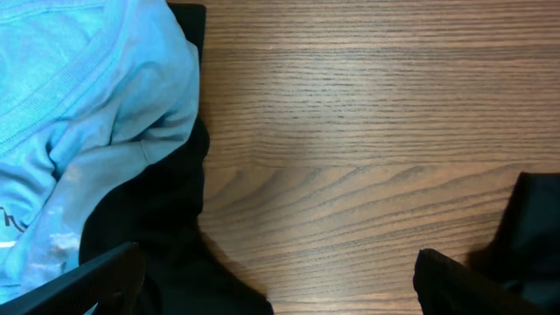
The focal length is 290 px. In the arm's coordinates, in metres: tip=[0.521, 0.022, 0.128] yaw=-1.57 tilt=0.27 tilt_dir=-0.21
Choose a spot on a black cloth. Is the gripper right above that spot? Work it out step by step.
Black cloth: pixel (506, 292)
Where the gripper would land: (270, 168)
Error right in the picture: about 0.051 m
Error up in the picture: about 0.009 m (as if seen from straight overhead; perspective puts the point's pixel below the landing spot)
Picture right, in the arm's axes = (cos(yaw), sin(yaw)) = (cos(-1.57), sin(-1.57)) = (0.001, -1.000)
Picture up, in the arm's axes = (-sin(yaw), cos(yaw)) = (1.000, 0.001)
Move = error right * picture right + error up * picture up = 0.051 * (0.001, -1.000) + 0.009 * (1.000, 0.001) = (0.009, -0.051) m
Target = tip + move = (0.521, 0.022) + (0.009, -0.051) = (0.530, -0.029) m
Distance to move = sqrt(0.009^2 + (-0.051)^2) = 0.052 m
Lined up (within 0.02 m)? 0.052 >= 0.02, so no
